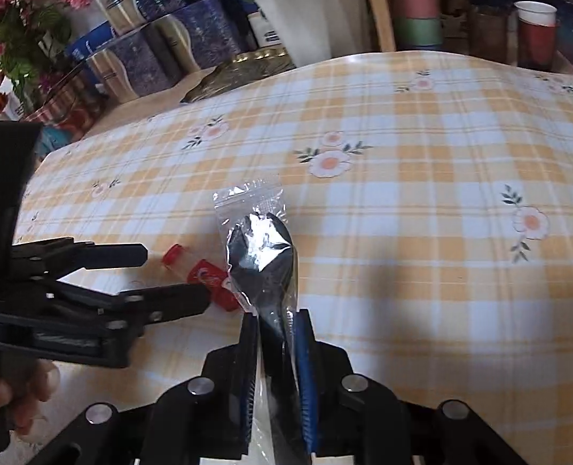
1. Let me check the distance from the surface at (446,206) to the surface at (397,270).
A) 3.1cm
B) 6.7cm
B)
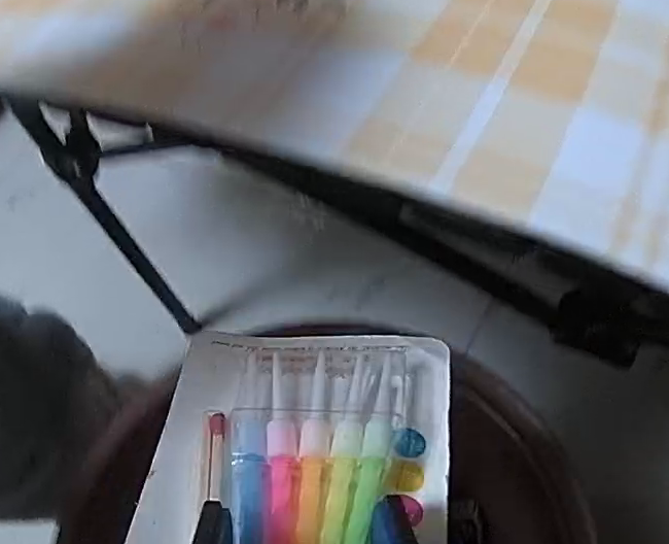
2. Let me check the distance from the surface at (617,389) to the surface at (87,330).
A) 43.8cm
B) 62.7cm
B)
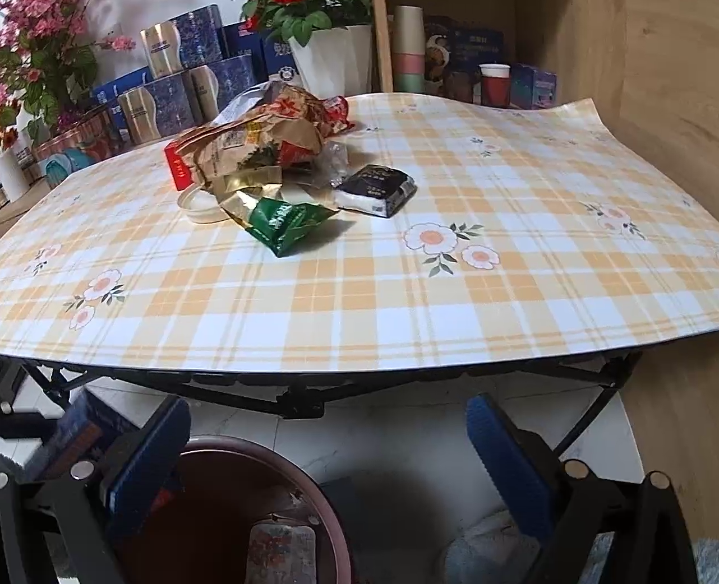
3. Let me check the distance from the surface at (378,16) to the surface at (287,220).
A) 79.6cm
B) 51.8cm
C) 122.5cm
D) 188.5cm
B)
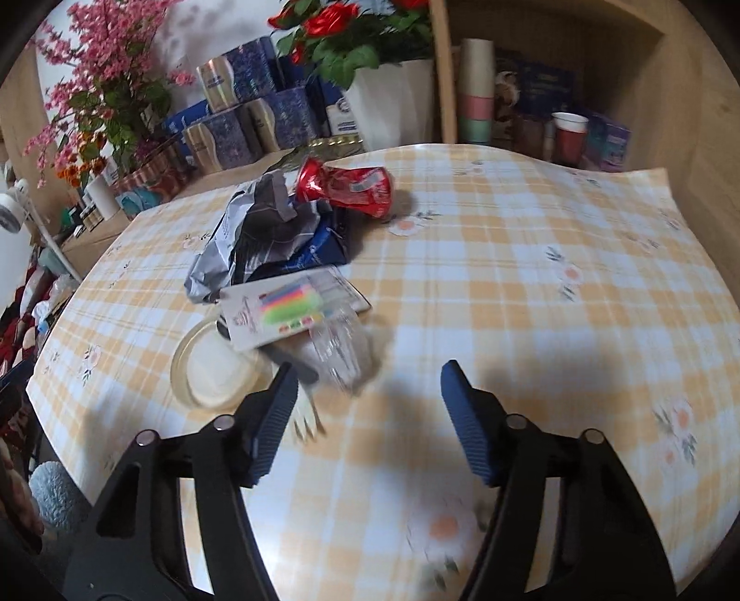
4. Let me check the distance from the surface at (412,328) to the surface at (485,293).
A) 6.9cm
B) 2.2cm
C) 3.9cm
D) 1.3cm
A)
